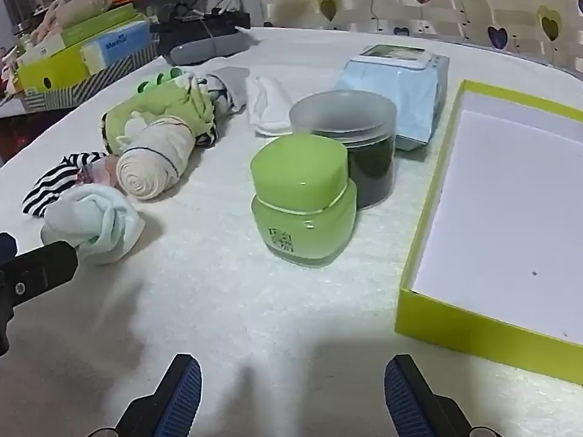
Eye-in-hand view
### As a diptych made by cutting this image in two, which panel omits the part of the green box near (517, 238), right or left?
Left.

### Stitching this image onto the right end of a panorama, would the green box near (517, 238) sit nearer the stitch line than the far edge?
No.

